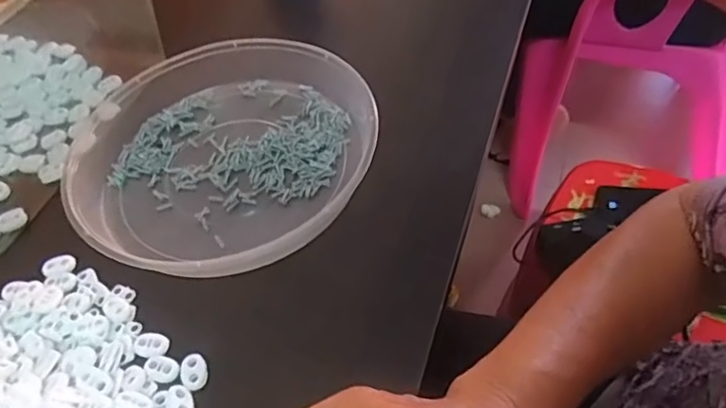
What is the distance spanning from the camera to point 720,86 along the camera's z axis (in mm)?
1109

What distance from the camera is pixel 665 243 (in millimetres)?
321

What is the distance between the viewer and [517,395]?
0.885ft

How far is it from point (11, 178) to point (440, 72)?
2.051 feet

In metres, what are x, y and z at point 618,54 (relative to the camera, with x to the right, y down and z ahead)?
(0.466, -0.272, 1.040)

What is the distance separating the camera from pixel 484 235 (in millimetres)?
1303

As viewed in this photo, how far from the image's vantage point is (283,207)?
1.404ft

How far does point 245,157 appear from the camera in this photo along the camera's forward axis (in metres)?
0.463

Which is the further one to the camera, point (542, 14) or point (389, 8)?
point (542, 14)

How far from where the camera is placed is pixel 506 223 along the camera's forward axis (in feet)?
4.300

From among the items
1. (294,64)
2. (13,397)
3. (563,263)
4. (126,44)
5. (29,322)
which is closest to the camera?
(13,397)

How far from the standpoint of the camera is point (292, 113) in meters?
0.494

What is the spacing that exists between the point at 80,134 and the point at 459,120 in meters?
0.619

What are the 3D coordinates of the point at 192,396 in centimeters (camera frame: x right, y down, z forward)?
(-10.1, 11.4, 33.9)

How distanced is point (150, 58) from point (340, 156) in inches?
9.96

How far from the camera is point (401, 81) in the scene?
911 millimetres

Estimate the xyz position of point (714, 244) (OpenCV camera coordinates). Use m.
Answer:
(0.186, 0.021, 0.303)

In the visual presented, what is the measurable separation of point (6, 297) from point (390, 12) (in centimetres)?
63.5

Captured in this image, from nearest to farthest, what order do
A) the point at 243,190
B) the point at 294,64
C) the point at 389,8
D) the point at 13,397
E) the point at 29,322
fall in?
the point at 13,397 → the point at 29,322 → the point at 243,190 → the point at 294,64 → the point at 389,8

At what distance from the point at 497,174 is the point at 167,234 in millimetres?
1108

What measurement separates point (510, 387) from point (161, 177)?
31.8 cm

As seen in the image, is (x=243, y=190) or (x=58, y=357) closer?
(x=58, y=357)

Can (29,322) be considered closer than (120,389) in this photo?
No
